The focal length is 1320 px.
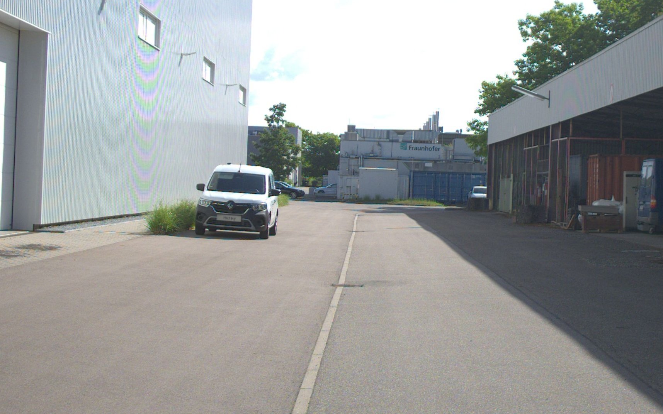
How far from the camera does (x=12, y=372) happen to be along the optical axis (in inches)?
380

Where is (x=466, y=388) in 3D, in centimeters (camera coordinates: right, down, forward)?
(101, 136, 996)

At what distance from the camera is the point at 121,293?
16.3m

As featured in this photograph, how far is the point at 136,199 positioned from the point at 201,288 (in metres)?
22.0

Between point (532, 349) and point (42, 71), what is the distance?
19.5 metres

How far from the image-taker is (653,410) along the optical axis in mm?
8977

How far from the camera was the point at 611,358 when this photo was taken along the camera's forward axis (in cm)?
1164

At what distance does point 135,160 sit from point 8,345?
28.4 m

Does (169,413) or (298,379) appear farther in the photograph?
(298,379)

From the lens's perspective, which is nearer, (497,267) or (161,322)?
(161,322)

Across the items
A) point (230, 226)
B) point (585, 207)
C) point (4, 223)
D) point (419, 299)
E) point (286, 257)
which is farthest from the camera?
point (585, 207)

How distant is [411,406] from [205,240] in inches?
827

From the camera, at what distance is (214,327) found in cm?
1343

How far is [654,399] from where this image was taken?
9.44 m

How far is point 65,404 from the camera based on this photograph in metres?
8.58

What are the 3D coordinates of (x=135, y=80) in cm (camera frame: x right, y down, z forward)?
(-573, -366, 3865)

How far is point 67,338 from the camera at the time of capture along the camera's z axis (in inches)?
463

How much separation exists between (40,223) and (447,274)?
11.3 m

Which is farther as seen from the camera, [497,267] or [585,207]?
[585,207]

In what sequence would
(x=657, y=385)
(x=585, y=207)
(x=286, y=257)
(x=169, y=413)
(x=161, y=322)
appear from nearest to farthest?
(x=169, y=413)
(x=657, y=385)
(x=161, y=322)
(x=286, y=257)
(x=585, y=207)

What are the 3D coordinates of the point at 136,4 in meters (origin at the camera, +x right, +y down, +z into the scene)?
(-5.63, -5.82, 38.28)

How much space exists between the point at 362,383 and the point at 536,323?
15.9 feet

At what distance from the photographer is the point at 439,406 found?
29.9ft
